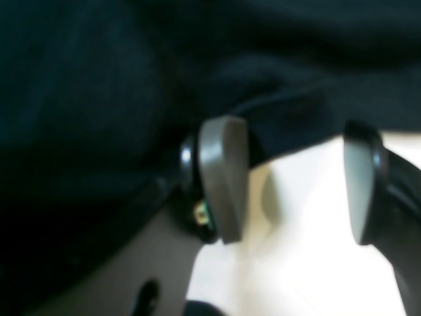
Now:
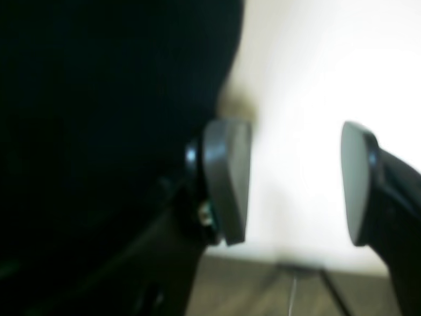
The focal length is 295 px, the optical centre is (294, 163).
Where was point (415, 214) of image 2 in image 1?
on the gripper
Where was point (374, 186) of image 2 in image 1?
on the gripper
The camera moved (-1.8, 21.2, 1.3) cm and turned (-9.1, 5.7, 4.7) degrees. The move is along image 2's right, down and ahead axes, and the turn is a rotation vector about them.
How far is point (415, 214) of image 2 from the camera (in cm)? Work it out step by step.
Match in image 1: it moves with the camera, so can't triangulate
Estimated depth ≈ 7.0 cm
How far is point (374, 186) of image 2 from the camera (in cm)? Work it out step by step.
Match in image 1: it moves with the camera, so can't triangulate
Estimated depth ≈ 8.2 cm
